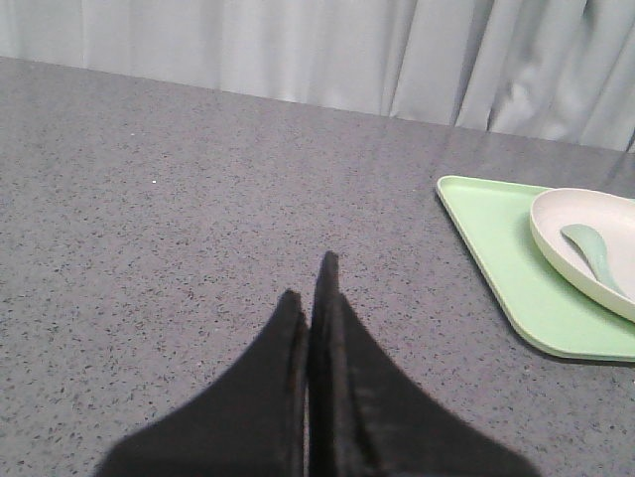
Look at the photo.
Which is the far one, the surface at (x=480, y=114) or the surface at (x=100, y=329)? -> the surface at (x=480, y=114)
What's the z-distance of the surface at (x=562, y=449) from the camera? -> roughly 30.0 centimetres
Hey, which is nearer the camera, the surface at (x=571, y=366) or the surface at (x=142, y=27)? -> the surface at (x=571, y=366)
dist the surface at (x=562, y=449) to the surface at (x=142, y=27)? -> roughly 65.1 centimetres
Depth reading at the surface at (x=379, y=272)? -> roughly 41.4 centimetres
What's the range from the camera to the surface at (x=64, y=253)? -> roughly 36.3 centimetres
